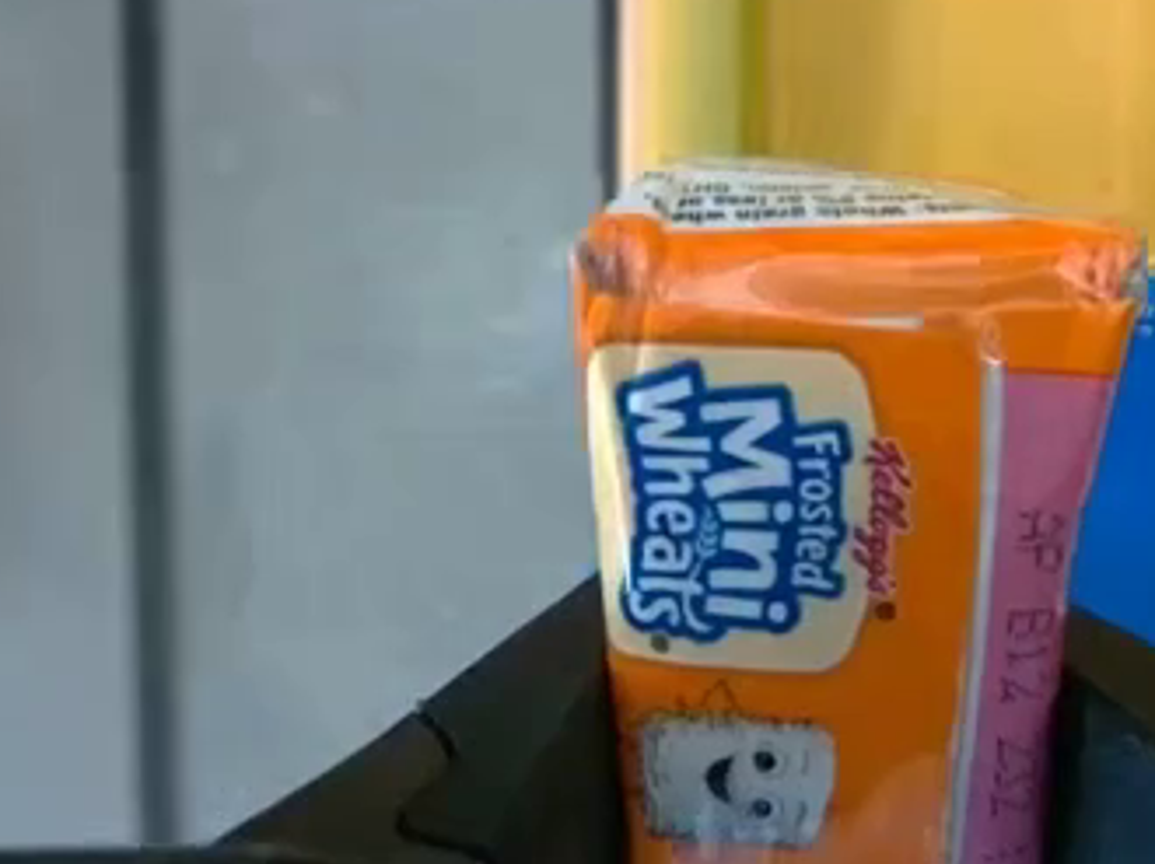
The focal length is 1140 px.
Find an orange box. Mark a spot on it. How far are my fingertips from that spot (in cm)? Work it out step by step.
Where the fingertips would meet: at (813, 621), depth: about 11.0 cm
Orange box: at (852, 334), depth: about 7.6 cm
Ahead = object depth - fingertip depth = 7.6 - 11.0 = -3.4 cm
Right of the fingertips: about -0.1 cm
Down from the fingertips: about -2.5 cm
Straight-line distance = sqrt(ahead^2 + right^2 + down^2) = sqrt((-3.4)^2 + (-0.1)^2 + (-2.5)^2) = 4.2 cm
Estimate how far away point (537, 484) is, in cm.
126.9
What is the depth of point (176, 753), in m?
1.486
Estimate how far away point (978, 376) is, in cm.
7.5
